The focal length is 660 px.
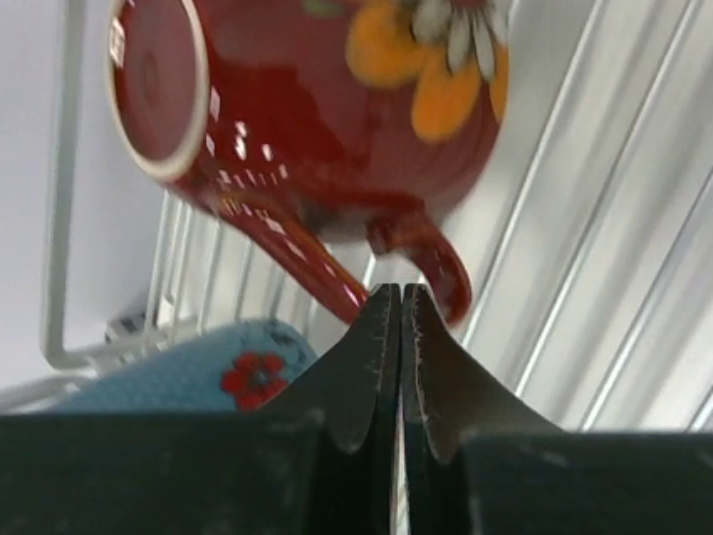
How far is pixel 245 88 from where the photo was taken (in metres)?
0.151

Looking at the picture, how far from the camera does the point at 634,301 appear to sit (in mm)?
216

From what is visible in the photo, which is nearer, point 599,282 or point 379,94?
point 379,94

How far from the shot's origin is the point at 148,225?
495mm

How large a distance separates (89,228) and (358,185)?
35.2 centimetres

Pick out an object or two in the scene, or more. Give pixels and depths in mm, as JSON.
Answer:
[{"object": "wide red mug", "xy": [322, 66], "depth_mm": 152}, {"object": "grey-blue mug", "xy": [212, 368], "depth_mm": 252}]

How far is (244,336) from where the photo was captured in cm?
26.9

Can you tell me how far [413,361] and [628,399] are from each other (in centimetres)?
15.5

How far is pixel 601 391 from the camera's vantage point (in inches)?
9.07

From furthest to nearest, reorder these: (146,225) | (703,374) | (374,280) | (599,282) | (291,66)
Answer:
1. (146,225)
2. (374,280)
3. (599,282)
4. (703,374)
5. (291,66)

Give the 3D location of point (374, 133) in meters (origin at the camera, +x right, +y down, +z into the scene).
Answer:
(0.005, -0.033, 0.159)

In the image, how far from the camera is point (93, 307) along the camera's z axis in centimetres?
51.3

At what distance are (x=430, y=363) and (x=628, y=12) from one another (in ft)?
0.512

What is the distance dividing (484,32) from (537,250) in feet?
0.310

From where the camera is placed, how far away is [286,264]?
0.566 ft

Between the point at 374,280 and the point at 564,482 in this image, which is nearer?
the point at 564,482

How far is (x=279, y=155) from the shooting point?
0.514 ft

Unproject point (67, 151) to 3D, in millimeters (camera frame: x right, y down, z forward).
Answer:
(-130, -53, 301)
